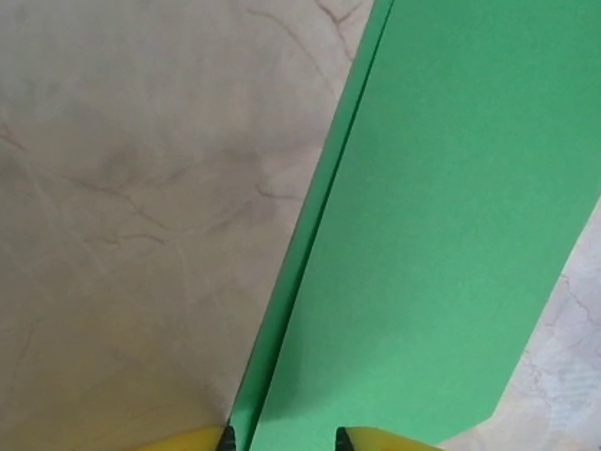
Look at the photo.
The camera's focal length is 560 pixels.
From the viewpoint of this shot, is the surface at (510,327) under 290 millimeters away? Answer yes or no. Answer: yes
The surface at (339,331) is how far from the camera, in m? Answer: Somewhere near 0.097 meters.
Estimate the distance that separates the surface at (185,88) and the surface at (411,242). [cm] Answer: I get 5.5 centimeters.
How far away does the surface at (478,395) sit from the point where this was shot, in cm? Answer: It's about 15.8 centimeters away.
